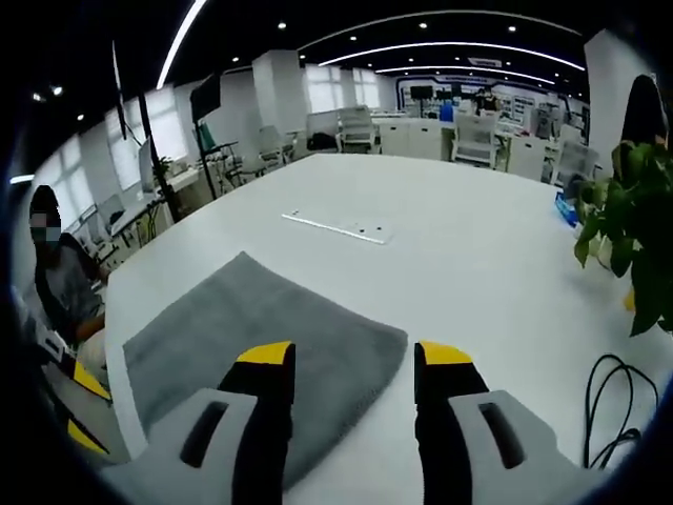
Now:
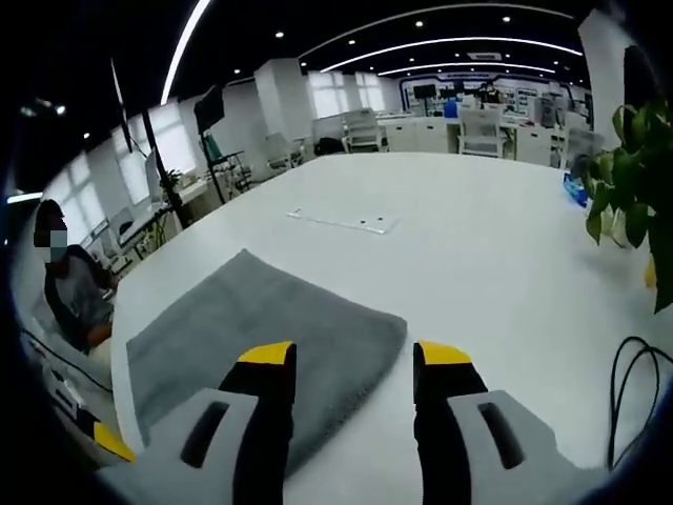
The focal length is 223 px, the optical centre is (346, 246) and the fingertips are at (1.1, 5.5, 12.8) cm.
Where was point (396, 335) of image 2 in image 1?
[397, 345]
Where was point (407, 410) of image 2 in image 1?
[407, 416]
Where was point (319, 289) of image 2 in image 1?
[321, 299]
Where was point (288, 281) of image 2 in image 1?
[290, 289]
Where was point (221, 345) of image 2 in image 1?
[223, 351]
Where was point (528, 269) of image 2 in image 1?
[517, 288]
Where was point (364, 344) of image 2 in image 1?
[366, 355]
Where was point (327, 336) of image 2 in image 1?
[331, 346]
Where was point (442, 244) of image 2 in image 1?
[437, 258]
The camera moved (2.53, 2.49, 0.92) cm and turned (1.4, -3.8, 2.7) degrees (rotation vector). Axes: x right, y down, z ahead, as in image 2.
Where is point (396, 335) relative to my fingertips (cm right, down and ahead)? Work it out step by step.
Same point in image 1: (397, 345)
Lens distortion: too large to triangulate
Depth ~ 21.5 cm
Right of the camera ~ 5.1 cm
Down from the camera ~ 9.2 cm
Offset = (right, down, depth) - fingertips = (5.1, 9.2, 21.5) - (1.1, 5.5, 12.8) = (4.0, 3.7, 8.7) cm
Between the fingers? no
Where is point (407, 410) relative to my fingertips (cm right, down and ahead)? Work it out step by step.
Same point in image 1: (407, 416)
Lens distortion: too large to triangulate
Depth ~ 14.6 cm
Right of the camera ~ 5.2 cm
Down from the camera ~ 14.0 cm
Offset = (right, down, depth) - fingertips = (5.2, 14.0, 14.6) - (1.1, 5.5, 12.8) = (4.1, 8.5, 1.8) cm
Between the fingers? no
